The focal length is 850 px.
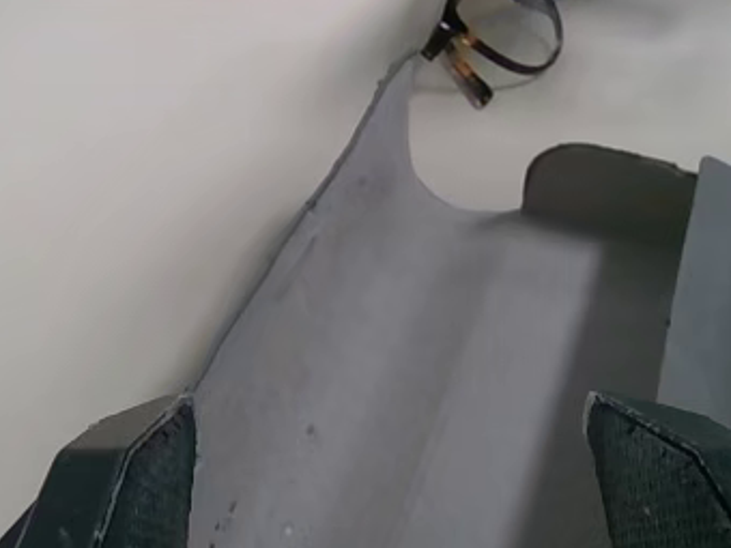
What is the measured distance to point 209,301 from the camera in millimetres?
213

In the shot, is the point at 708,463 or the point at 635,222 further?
the point at 635,222

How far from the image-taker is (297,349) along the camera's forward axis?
0.20 meters

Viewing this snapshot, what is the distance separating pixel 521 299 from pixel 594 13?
14.4 centimetres

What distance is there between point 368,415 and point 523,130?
11.5 centimetres

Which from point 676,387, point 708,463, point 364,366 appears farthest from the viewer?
point 364,366

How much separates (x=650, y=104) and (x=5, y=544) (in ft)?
0.80

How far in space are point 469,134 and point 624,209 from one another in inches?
2.37

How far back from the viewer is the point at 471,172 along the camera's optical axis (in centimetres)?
24.7

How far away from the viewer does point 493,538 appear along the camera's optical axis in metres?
0.16

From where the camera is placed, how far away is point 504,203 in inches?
9.32

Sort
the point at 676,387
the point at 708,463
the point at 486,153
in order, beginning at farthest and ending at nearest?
the point at 486,153
the point at 676,387
the point at 708,463

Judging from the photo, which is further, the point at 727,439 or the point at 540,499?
the point at 540,499

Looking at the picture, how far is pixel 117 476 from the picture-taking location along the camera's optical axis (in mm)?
73

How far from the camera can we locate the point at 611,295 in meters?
0.21

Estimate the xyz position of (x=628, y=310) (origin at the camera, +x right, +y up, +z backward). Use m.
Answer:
(0.061, -0.009, -0.204)

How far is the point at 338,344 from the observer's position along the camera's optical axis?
200 millimetres

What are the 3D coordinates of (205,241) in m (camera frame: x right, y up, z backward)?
(-0.043, 0.009, -0.230)

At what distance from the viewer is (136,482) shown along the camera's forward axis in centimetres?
7.7

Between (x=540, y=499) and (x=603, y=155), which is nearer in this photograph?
(x=540, y=499)

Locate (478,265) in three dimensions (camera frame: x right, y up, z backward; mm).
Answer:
(28, 2, -217)

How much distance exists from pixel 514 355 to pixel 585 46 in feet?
0.46

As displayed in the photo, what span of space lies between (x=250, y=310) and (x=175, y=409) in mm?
100
